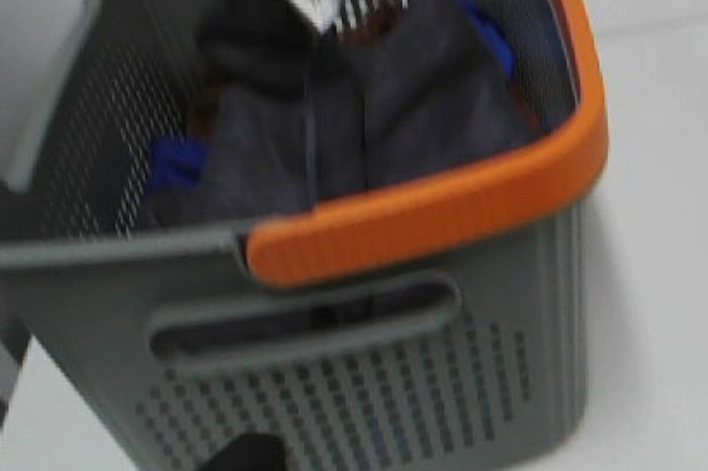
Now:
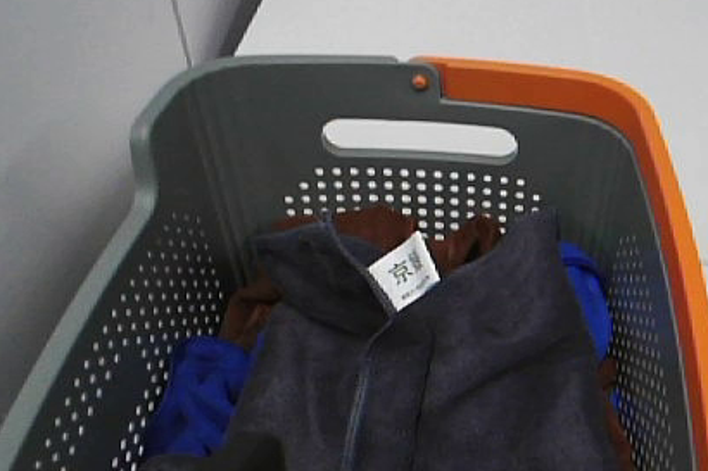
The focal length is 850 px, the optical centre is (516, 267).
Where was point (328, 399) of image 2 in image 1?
[285, 143]
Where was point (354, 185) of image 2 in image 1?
out of view
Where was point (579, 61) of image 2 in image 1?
out of view
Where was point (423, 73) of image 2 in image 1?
out of view
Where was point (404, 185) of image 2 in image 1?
out of view
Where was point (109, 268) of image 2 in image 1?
[73, 51]
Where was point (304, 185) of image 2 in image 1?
out of view
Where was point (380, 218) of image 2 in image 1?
hidden
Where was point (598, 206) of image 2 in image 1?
out of view
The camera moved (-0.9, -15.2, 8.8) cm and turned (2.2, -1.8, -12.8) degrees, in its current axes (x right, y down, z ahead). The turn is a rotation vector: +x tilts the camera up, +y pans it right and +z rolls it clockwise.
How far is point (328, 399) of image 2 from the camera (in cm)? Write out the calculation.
In image 1: (285, 143)
Lens distortion: small
Without the rotation = (285, 143) rotated by (-2.2, 1.8, 12.8) degrees = (344, 132)
Disparity in y = 132 - 399 = -267 px
Pixels from centre = 132 - 267 = -135 px
Depth = (focal length × move down - pixels from centre × move ahead) / disparity = (850 × (-15.2) - (-135) × 8.8) / (-267) = (-12920 - (-1188)) / (-267) = -11732 / (-267) = 43.9 cm
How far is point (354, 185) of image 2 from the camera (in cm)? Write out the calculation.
In image 1: out of view, so can't triangulate
Depth by eye ≈ 53.3 cm
